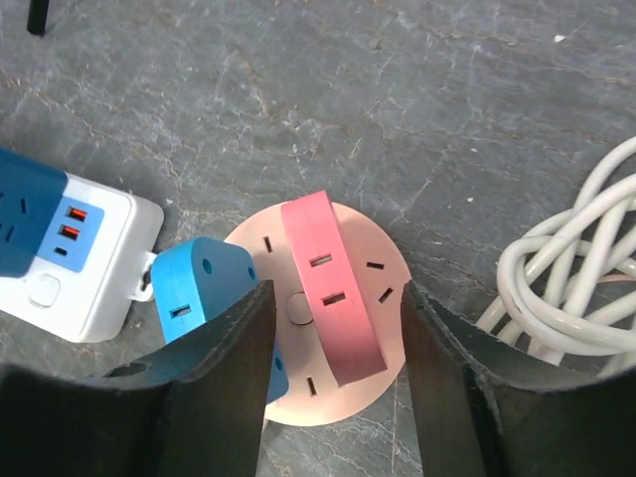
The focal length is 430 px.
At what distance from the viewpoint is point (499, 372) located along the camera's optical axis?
0.230 feet

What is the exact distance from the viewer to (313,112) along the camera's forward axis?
23.9 cm

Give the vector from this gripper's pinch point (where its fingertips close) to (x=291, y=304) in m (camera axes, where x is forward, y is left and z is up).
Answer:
(0.043, 0.019, -0.012)

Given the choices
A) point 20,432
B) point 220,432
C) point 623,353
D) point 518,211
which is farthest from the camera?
point 518,211

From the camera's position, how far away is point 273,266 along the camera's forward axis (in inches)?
7.80

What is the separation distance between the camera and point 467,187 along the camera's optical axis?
21.2cm

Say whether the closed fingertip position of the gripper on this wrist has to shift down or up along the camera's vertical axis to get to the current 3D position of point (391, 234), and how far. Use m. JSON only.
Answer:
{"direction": "up", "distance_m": 0.020}

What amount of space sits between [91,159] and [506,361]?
0.874ft

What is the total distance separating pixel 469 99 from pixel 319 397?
16.5 cm

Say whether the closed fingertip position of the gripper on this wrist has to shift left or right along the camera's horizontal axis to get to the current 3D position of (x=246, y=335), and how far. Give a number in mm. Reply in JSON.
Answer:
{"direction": "left", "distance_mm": 24}

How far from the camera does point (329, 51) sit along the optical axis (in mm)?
243

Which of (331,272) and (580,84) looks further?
(580,84)

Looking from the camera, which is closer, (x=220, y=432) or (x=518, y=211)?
(x=220, y=432)

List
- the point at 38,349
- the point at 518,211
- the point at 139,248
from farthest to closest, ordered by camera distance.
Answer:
the point at 38,349 → the point at 139,248 → the point at 518,211

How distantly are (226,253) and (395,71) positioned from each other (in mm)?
140

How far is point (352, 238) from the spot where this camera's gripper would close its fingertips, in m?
0.046

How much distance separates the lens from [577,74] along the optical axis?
0.209 m

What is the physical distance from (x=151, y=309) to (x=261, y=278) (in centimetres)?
8.2

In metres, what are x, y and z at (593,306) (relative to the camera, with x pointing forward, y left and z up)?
(0.188, -0.126, -0.031)

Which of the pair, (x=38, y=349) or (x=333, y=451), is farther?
(x=38, y=349)

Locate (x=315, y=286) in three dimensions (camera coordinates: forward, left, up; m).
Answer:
(0.133, 0.001, -0.015)

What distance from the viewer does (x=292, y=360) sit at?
0.618 feet

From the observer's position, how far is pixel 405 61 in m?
0.231

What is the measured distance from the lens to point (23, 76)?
0.957 feet

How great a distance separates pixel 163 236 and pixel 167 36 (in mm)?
126

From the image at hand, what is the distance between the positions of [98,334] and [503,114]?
235mm

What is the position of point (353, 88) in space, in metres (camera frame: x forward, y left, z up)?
(0.236, -0.020, 0.082)
